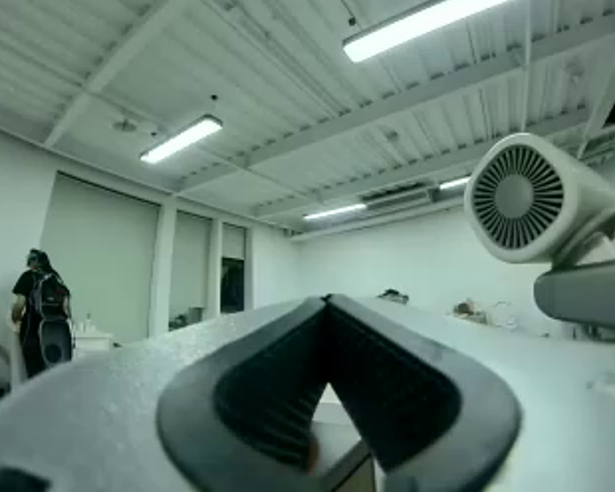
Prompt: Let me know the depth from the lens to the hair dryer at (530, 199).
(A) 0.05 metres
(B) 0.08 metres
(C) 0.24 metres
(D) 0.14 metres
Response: (D) 0.14 metres

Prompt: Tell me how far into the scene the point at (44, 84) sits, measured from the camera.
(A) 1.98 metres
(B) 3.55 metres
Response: (A) 1.98 metres

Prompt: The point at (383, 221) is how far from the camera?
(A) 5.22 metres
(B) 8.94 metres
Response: (A) 5.22 metres

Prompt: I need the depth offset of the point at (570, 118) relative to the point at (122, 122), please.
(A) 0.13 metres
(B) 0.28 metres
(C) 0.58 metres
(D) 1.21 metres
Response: (C) 0.58 metres

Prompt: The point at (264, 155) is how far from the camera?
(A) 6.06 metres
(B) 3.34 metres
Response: (B) 3.34 metres

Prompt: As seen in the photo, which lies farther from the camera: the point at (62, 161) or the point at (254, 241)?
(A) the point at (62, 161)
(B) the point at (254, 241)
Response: (B) the point at (254, 241)

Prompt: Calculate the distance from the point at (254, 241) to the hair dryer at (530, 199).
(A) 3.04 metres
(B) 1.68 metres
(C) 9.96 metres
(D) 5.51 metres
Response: (D) 5.51 metres

